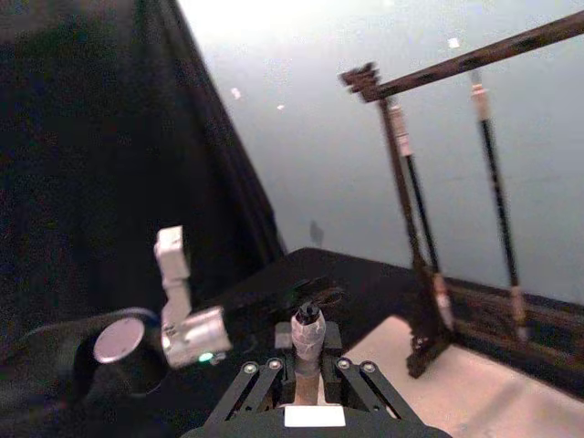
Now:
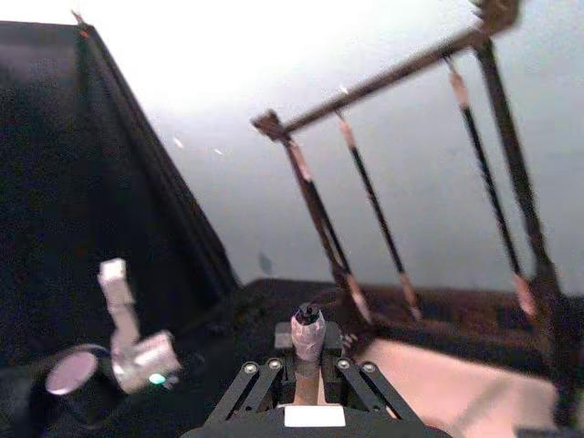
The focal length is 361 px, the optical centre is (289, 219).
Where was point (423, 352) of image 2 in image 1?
[513, 374]
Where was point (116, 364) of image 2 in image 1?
[165, 337]
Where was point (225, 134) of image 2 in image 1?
[292, 89]
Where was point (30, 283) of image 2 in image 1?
[81, 227]
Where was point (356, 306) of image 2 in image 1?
[436, 307]
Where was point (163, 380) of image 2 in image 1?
[211, 356]
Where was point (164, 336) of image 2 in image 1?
[217, 313]
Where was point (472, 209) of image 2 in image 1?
out of view
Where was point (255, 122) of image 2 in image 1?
[345, 79]
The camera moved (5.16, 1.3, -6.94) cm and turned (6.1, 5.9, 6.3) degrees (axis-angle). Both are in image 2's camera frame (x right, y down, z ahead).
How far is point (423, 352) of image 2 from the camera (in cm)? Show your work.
Match in image 1: (513, 374)
Lens distortion: small
Corrected for the turn = (513, 374) rotated by (-6.1, -5.9, -6.3) degrees = (491, 387)
Parallax in x = 491 − 423 = 68 px
Pixels from centre = 491 − 289 = 202 px
Depth = (focal length × move right − pixels from centre × move ahead) / parallax = (361 × 5.16 − 202 × (-6.94)) / 68 = (1862.76 − (-1401.88)) / 68 = 3264.64 / 68 = 48.0 cm
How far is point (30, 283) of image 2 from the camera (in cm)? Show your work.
Match in image 1: (81, 227)
Lens distortion: small
Corrected for the turn = (81, 227) rotated by (-6.1, -5.9, -6.3) degrees = (30, 294)
Parallax in y = 294 − 283 = 11 px
Pixels from centre = 294 − 219 = 75 px
Depth = (focal length × move down − pixels from centre × move ahead) / parallax = (361 × 1.3 − 75 × (-6.94)) / 11 = (469.3 − (-520.5)) / 11 = 989.8 / 11 = 90.0 cm
